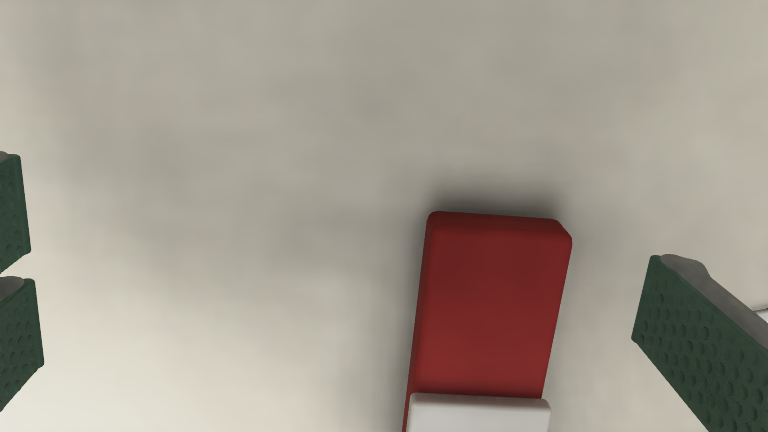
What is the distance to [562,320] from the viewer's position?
0.831ft

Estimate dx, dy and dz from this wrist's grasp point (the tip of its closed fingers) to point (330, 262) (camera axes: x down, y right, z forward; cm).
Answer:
(0.0, -1.0, 6.6)

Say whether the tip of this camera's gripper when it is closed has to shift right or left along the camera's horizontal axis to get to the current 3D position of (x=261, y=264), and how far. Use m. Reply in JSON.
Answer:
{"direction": "left", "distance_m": 0.035}

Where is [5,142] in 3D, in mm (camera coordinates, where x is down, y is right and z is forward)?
(-25, -130, 220)

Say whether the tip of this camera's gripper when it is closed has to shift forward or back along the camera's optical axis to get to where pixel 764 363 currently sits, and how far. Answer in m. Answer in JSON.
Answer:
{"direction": "back", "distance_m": 0.046}

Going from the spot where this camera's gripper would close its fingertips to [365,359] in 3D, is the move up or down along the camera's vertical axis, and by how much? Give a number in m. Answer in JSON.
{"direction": "down", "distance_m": 0.039}

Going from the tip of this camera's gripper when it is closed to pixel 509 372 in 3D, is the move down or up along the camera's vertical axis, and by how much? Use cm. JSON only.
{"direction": "down", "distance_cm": 4.0}

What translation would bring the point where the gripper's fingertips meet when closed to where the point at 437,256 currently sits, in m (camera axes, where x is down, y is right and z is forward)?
(-0.004, 0.029, 0.045)

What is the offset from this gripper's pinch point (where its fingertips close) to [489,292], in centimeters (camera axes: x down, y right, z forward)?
(0.9, 4.7, 5.1)

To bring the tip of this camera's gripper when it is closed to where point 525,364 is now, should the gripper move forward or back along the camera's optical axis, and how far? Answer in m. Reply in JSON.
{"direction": "forward", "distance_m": 0.061}

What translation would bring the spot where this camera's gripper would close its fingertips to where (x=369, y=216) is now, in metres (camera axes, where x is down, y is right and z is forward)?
(-0.018, 0.005, 0.060)

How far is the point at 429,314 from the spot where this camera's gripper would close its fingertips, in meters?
0.062

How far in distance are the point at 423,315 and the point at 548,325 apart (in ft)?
0.148

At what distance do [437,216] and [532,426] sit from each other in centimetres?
8.5

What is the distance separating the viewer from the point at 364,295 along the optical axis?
246 millimetres

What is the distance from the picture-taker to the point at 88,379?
25.4 centimetres

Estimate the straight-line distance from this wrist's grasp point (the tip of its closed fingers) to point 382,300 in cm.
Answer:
7.5

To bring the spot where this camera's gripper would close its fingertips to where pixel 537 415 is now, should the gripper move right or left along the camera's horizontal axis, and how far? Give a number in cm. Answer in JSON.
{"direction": "right", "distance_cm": 6.6}

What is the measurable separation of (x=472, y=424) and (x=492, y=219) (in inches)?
2.97

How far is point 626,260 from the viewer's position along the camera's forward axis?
0.245m
